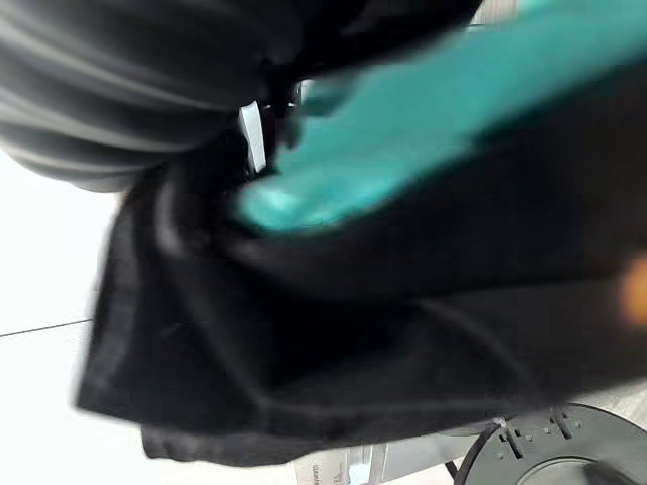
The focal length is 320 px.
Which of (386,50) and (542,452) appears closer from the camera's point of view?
(386,50)

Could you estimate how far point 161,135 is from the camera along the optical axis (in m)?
0.08

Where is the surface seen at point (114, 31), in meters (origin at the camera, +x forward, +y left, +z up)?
(0.064, 0.038, 0.045)

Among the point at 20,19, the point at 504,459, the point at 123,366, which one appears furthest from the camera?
the point at 504,459

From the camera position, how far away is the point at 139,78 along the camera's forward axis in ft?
0.24

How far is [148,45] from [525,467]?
613 mm

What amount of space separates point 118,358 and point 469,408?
9.9 cm

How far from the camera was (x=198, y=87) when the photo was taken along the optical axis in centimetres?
6.9

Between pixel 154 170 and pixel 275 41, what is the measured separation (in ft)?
0.14

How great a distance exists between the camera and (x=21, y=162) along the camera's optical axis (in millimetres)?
94

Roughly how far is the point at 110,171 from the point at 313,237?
0.217 feet

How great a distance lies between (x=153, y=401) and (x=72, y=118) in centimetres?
8.1

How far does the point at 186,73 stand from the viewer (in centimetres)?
7.0

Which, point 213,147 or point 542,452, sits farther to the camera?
point 542,452

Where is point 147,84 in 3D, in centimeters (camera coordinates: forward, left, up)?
(7.3, 3.6, 3.9)

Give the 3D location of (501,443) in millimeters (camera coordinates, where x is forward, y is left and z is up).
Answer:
(462, -282, -271)

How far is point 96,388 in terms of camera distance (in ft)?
0.28

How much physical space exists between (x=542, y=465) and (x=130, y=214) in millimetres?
607

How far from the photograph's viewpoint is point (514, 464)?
449 mm

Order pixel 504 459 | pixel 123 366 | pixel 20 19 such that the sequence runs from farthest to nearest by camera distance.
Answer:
pixel 504 459, pixel 123 366, pixel 20 19

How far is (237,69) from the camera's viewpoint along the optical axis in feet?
0.23

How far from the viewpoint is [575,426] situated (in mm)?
471

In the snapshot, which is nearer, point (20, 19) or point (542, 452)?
point (20, 19)
